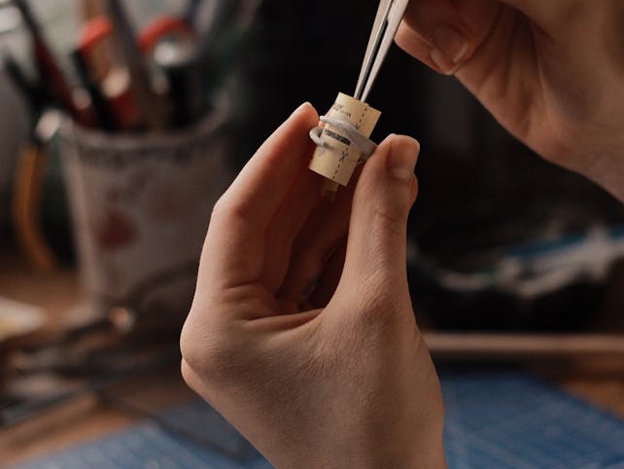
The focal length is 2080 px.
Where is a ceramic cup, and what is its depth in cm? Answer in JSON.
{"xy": [144, 209], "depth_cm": 103.6}
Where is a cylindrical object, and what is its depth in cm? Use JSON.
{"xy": [337, 144], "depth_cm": 73.3}
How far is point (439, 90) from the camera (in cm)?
116.9
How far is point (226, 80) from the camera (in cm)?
109.1
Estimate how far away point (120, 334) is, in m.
1.045
